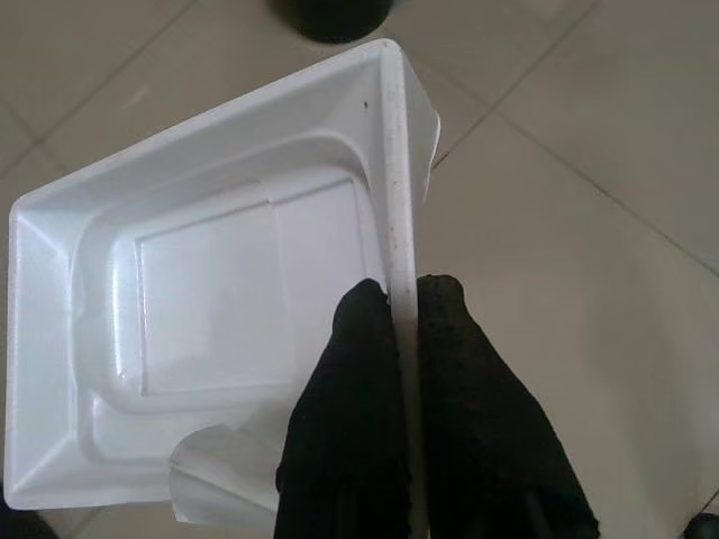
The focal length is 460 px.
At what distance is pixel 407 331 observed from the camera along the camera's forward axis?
8.1cm

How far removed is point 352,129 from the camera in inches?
5.12

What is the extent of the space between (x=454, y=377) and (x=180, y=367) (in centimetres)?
14.8

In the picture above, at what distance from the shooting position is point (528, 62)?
0.719 metres

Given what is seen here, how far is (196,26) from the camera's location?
0.818 metres

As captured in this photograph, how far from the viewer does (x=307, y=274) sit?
154mm

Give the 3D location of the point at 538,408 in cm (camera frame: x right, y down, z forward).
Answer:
(2.5, 2.0, 6.4)

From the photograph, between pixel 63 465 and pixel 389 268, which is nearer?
pixel 389 268

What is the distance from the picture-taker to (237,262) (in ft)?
0.557

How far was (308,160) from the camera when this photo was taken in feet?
0.491

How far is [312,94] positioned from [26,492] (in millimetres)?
187

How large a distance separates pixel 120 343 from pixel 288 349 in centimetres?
9.1

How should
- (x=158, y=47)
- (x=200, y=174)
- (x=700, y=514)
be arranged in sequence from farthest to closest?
1. (x=158, y=47)
2. (x=700, y=514)
3. (x=200, y=174)

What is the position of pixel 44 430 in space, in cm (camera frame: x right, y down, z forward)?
(-13.0, 6.6, 18.3)

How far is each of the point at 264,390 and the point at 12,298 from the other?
113 mm

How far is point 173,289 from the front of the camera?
18.7cm

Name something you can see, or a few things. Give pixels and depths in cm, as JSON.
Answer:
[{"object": "white foam tray", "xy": [215, 303], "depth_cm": 17.4}]

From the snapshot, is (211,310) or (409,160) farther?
(211,310)
